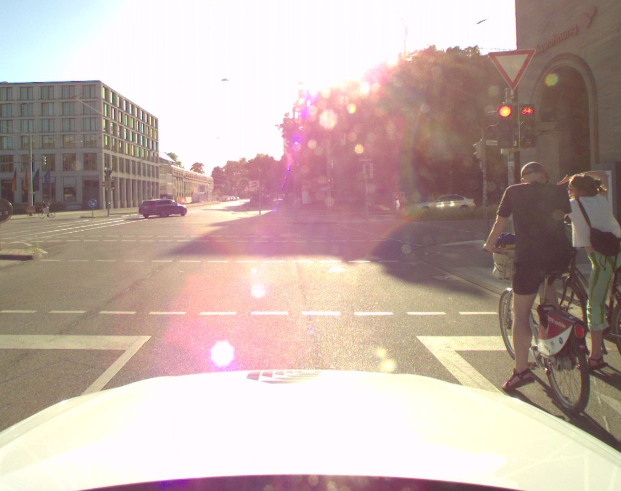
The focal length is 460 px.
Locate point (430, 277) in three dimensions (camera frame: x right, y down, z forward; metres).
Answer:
(2.32, 0.58, 9.42)

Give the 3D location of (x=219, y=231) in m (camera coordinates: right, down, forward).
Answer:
(-4.13, -0.61, 20.25)

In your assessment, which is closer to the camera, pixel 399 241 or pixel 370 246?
pixel 370 246

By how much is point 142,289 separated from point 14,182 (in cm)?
8052

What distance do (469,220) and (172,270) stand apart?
1842 centimetres

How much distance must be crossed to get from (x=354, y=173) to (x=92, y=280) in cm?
3779

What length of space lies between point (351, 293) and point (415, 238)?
9655 millimetres

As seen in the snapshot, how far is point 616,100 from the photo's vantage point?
34.3ft

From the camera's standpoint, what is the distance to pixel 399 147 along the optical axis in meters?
42.9

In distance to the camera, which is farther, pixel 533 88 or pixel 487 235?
pixel 533 88

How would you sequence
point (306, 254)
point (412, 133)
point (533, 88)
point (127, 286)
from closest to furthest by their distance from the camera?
point (127, 286) < point (306, 254) < point (533, 88) < point (412, 133)

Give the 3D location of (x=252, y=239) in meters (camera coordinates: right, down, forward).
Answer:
(-2.20, -0.23, 16.93)

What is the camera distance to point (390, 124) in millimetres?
43403

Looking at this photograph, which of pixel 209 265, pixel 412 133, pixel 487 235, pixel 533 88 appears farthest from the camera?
pixel 412 133

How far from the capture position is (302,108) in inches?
2120

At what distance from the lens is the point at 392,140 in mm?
41750

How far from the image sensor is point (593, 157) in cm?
1137

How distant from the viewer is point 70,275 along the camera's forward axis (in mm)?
9022

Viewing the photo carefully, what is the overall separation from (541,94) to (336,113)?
32.3 m

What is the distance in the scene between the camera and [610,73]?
34.8 feet

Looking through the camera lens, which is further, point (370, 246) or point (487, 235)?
point (370, 246)

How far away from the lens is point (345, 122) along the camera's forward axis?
156 feet

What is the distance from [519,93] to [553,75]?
1.48 m
